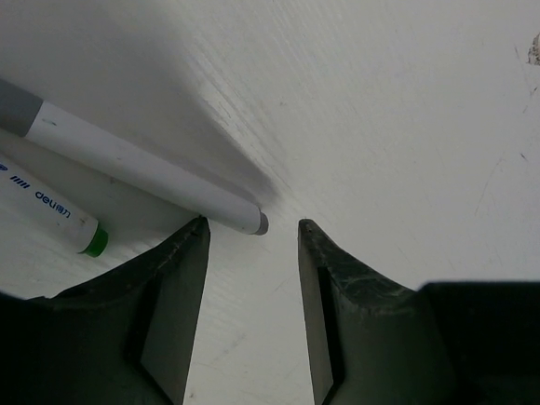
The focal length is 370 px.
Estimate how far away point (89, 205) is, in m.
0.13
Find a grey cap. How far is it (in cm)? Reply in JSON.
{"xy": [2, 98], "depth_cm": 9.7}
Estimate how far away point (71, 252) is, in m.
0.13
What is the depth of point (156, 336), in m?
0.08
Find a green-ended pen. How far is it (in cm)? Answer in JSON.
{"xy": [39, 202], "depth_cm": 11.1}
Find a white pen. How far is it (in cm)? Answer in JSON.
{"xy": [141, 168], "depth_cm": 12.4}
